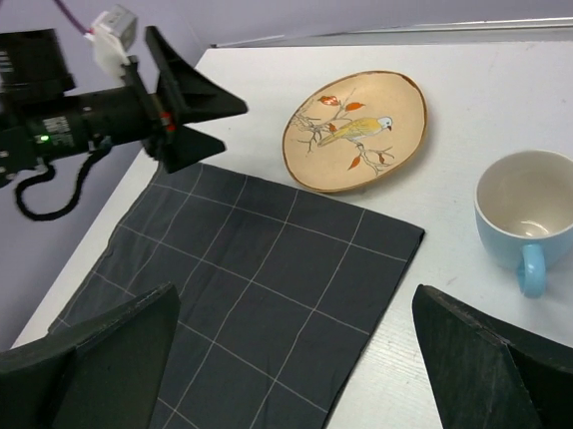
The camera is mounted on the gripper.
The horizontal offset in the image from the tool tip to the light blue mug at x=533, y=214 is 0.231 m right.
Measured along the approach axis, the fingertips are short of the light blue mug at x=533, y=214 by 0.184 m.
